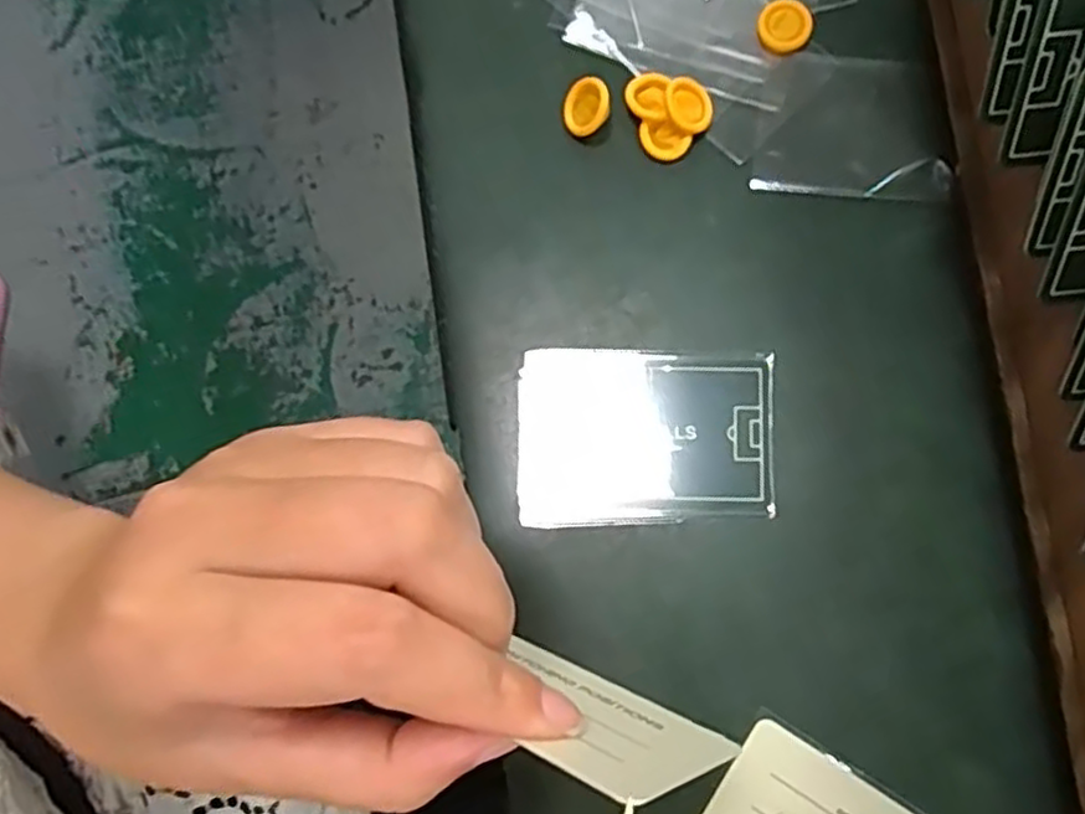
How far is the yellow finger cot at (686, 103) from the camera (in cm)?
30.7
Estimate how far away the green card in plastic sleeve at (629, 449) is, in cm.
28.9
